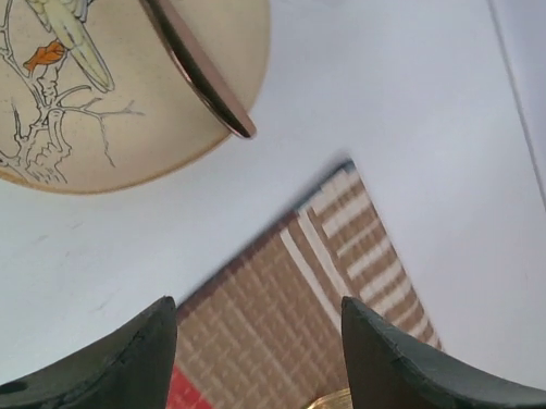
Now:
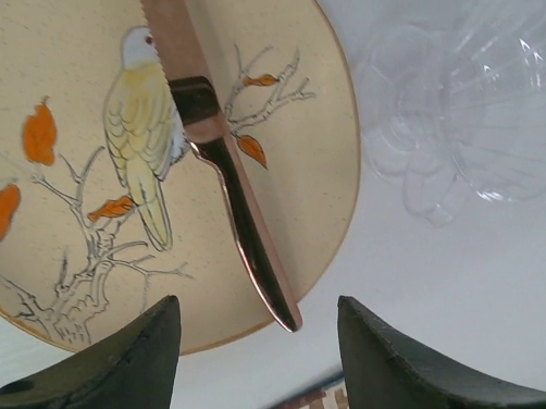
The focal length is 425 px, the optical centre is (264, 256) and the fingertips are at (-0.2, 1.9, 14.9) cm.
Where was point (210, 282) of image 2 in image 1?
[161, 115]
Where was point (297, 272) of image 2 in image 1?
[236, 88]
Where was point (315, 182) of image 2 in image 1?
[228, 3]
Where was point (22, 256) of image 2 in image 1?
out of view
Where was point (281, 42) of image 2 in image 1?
out of view
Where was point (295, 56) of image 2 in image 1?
out of view
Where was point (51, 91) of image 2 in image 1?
out of view
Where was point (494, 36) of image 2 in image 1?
out of view
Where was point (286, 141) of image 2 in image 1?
out of view
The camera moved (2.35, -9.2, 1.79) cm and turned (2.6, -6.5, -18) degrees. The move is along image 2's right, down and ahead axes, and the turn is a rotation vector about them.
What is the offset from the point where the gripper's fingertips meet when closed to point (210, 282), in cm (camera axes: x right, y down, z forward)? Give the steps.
Same point in image 1: (161, 115)
Lens distortion: small
Corrected for the turn = (161, 115) rotated by (-2.6, 6.5, 18) degrees = (255, 121)
Disparity in y = 121 − 282 = -161 px
Pixels from centre = 121 − 256 = -135 px
Depth = (focal length × move down − pixels from centre × move ahead) / disparity = (425 × (-9.2) − (-135) × 1.79) / (-161) = (-3910 − (-241.65)) / (-161) = -3668.35 / (-161) = 22.8 cm
Right of the camera = (x − centre x) × depth / focal length = (210 − 264) × 22.8 / 425 = -2.9 cm
Down from the camera = (y − centre y) × depth / focal length = (282 − 256) × 22.8 / 425 = 1.4 cm
From the fingertips = (right, down, depth) − fingertips = (-2.9, 1.4, 22.8) − (-0.2, 1.9, 14.9) = (-2.7, -0.5, 7.9) cm
Between the fingers? no
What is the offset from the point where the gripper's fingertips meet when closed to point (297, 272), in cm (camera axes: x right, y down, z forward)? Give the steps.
Same point in image 1: (236, 88)
Lens distortion: small
Corrected for the turn = (236, 88) rotated by (-2.6, 6.5, 18) degrees = (333, 116)
Disparity in y = 116 − 272 = -156 px
Pixels from centre = 116 − 256 = -140 px
Depth = (focal length × move down − pixels from centre × move ahead) / disparity = (425 × (-9.2) − (-140) × 1.79) / (-156) = (-3910 − (-250.6)) / (-156) = -3659.4 / (-156) = 23.5 cm
Right of the camera = (x − centre x) × depth / focal length = (297 − 264) × 23.5 / 425 = 1.8 cm
Down from the camera = (y − centre y) × depth / focal length = (272 − 256) × 23.5 / 425 = 0.9 cm
From the fingertips = (right, down, depth) − fingertips = (1.8, 0.9, 23.5) − (-0.2, 1.9, 14.9) = (2.0, -1.0, 8.6) cm
Between the fingers? no
